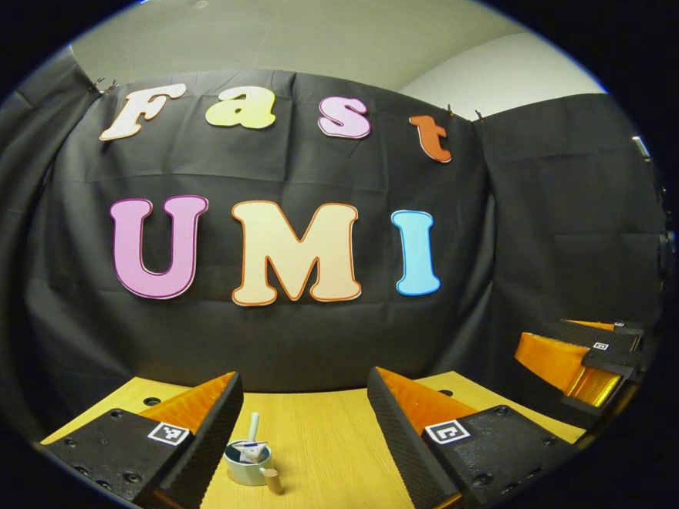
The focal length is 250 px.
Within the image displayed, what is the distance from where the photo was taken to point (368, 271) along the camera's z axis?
2.335 feet

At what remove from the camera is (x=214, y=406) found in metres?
0.082

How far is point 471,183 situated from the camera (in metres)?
0.892

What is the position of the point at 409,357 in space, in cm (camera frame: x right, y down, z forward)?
(24.7, 39.0, 74.9)

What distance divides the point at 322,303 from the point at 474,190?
2.573ft

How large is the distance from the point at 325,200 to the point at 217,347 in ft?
1.835

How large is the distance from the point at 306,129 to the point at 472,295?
35.68 inches

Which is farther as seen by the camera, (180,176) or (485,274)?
(485,274)

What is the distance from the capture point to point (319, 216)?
0.676m

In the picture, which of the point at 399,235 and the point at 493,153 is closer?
the point at 399,235

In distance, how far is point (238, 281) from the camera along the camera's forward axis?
59.1cm

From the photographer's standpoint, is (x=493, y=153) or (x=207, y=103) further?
(x=493, y=153)

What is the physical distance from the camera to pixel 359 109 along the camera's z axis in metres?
0.833

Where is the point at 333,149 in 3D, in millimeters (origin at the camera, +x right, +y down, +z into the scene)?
(-10, -397, 753)

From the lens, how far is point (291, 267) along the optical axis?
0.636 meters

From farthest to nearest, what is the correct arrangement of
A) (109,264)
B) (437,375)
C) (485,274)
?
(485,274)
(437,375)
(109,264)

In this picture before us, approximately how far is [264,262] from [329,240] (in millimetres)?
189

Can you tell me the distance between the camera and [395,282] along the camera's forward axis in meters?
0.736

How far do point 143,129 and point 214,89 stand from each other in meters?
0.327

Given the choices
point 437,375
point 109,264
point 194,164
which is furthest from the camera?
point 437,375

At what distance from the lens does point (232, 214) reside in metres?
0.598

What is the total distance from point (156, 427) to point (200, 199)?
0.635 meters

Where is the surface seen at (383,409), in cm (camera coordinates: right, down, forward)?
(2.6, 9.2, 10.5)
